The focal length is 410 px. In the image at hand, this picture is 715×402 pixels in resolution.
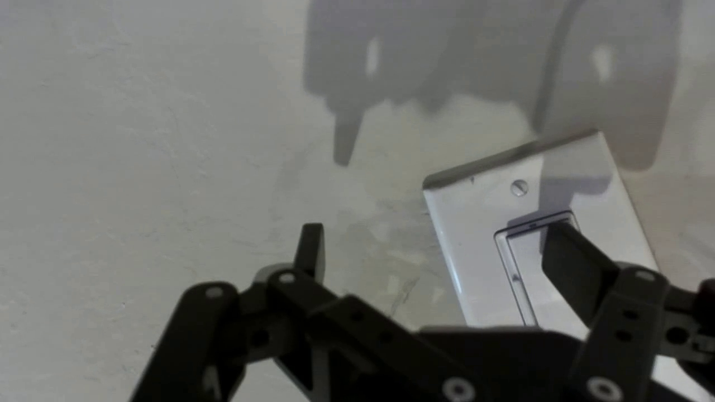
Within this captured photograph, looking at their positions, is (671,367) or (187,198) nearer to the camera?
(671,367)

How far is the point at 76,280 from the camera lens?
0.750 feet

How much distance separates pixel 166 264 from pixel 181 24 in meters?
0.13

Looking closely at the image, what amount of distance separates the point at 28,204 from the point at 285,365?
21.6 centimetres

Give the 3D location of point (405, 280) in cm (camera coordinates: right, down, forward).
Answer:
(2.0, 3.5, 18.4)

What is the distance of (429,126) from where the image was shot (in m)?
0.18

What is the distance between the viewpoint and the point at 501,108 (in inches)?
7.01

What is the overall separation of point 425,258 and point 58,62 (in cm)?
23.4

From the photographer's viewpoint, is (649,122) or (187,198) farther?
(187,198)

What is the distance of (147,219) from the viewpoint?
22.0 cm

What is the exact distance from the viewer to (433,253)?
182 mm

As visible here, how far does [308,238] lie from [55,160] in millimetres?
186

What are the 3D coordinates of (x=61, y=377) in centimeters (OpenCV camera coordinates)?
(-16.5, 9.7, 22.7)

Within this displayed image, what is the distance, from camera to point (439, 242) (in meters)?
0.18

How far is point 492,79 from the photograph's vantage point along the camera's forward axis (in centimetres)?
18.0

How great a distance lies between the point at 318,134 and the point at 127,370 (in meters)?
0.16

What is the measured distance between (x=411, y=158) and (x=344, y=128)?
0.04m

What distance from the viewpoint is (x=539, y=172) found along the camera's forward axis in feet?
0.55

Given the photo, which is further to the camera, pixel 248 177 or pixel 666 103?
pixel 248 177

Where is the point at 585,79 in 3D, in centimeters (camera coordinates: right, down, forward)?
(9.4, -5.1, 17.1)

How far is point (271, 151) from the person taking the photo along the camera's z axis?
0.20m
